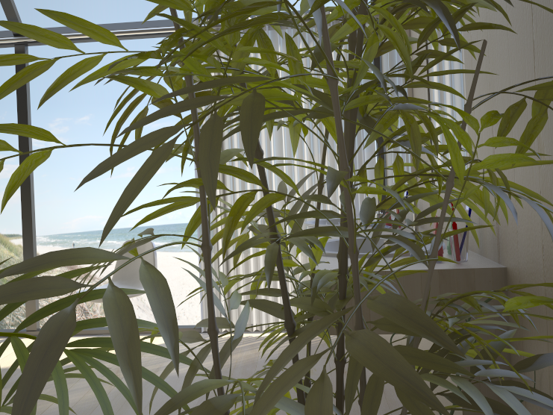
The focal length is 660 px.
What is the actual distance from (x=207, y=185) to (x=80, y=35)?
4.26 m

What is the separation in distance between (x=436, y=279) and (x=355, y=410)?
4.36 ft

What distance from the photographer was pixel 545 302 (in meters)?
0.53

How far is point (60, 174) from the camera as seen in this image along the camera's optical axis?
46.6 feet

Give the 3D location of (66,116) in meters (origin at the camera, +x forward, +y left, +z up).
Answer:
(14.20, 4.62, 2.01)

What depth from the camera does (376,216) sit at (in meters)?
3.61

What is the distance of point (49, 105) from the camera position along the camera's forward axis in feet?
46.2

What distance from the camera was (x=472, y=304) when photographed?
753 mm

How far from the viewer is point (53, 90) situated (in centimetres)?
79

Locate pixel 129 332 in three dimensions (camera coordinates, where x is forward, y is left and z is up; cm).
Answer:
(49, 11, -9)

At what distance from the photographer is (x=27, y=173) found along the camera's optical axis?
0.72 metres

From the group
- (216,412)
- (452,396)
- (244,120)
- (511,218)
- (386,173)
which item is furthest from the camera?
(386,173)

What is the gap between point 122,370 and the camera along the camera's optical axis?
0.47 meters

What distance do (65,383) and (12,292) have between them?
0.22m

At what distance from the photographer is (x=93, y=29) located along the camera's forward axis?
0.73 meters

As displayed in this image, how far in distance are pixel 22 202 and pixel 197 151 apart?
4228mm

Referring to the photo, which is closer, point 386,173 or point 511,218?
point 511,218

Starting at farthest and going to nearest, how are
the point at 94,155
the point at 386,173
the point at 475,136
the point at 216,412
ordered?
the point at 94,155 → the point at 386,173 → the point at 475,136 → the point at 216,412

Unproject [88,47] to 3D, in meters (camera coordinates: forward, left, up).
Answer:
(14.31, 4.17, 3.55)

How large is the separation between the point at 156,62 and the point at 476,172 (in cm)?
1449

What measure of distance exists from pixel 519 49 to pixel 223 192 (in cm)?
289

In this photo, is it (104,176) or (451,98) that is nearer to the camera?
(451,98)

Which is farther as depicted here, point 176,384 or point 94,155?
point 94,155
